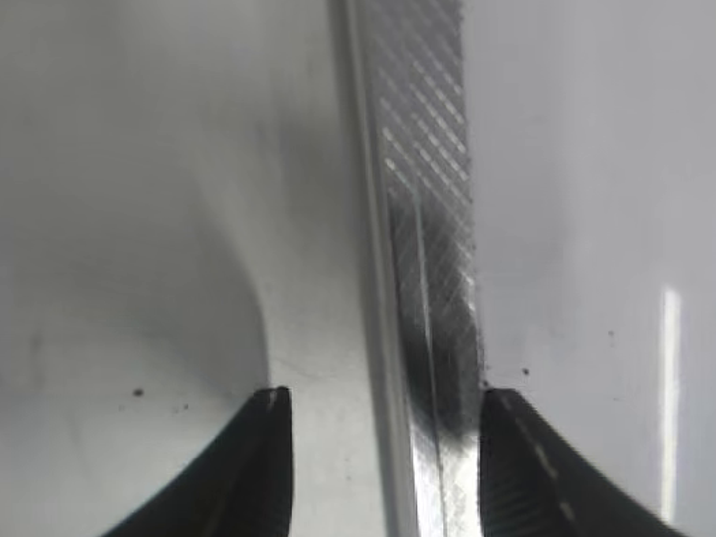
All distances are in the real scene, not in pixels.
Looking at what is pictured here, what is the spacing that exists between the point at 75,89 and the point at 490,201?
0.234 ft

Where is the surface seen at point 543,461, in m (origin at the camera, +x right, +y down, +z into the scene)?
(0.025, 0.026, 0.090)

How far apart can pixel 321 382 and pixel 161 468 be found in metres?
0.033

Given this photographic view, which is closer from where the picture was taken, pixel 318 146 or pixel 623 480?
pixel 318 146

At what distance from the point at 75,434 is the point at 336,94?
2.92 inches

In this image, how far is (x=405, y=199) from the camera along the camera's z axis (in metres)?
0.117

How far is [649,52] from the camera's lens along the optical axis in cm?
12.1

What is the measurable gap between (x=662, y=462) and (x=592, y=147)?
2.80 inches

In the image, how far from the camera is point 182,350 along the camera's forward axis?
11.9 cm

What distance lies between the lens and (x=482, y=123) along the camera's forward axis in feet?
0.384

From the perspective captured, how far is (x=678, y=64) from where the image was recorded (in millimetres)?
123

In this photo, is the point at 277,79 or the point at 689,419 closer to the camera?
the point at 277,79

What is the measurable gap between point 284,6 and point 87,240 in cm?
5.0

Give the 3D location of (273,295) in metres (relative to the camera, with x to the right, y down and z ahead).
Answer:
(-0.015, 0.005, 0.120)

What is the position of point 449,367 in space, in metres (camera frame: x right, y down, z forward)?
(0.017, 0.019, 0.127)

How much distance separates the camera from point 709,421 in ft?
0.477

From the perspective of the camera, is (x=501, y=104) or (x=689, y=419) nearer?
(x=501, y=104)

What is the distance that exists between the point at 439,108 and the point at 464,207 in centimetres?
1.8

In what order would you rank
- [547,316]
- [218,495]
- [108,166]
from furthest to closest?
[547,316] > [108,166] > [218,495]

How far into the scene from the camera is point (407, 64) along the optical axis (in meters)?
0.111

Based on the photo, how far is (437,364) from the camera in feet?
0.413

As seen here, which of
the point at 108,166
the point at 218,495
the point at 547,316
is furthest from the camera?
the point at 547,316

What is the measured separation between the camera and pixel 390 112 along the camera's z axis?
0.113m
